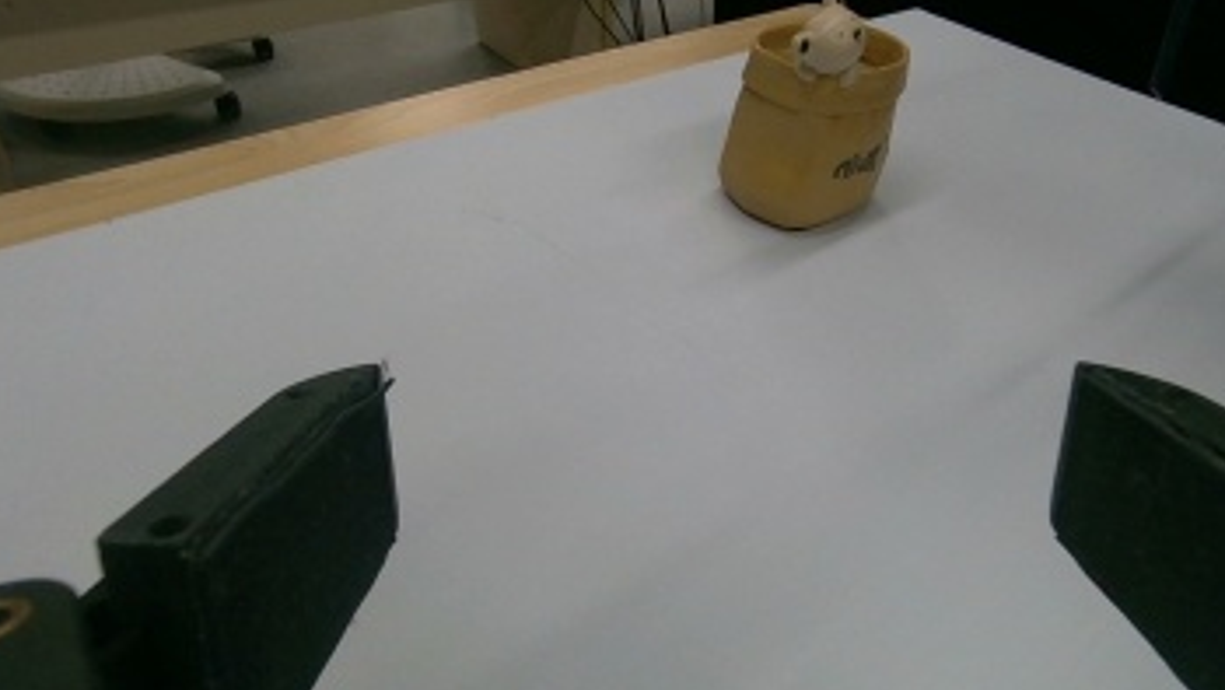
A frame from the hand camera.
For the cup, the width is 7.2 centimetres.
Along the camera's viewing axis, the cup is 33.7 centimetres out.
